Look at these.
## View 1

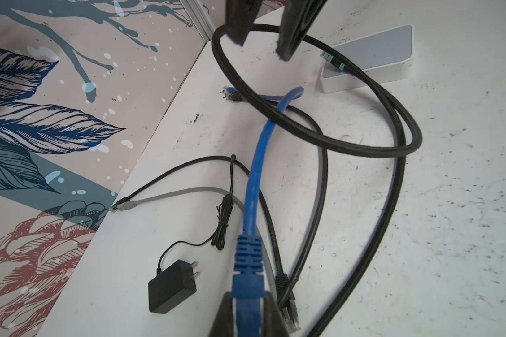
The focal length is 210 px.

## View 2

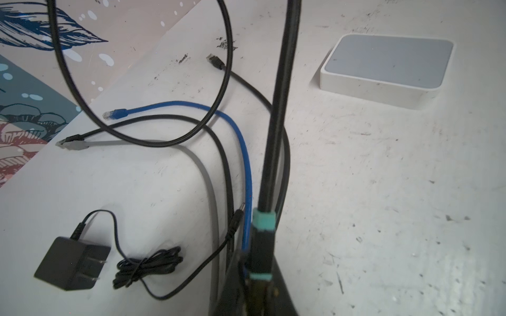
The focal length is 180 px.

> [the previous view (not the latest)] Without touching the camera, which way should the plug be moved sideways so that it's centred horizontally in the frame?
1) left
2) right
2
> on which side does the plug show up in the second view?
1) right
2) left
2
